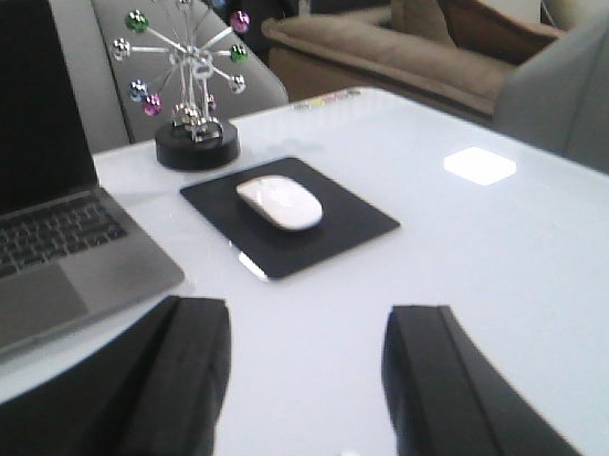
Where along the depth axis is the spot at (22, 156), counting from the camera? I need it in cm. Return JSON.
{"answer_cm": 56.3}
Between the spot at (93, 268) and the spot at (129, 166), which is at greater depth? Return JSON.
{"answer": "spot at (129, 166)"}
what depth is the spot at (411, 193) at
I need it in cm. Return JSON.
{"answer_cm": 62.9}
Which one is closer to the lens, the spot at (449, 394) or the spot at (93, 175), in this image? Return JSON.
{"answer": "spot at (449, 394)"}
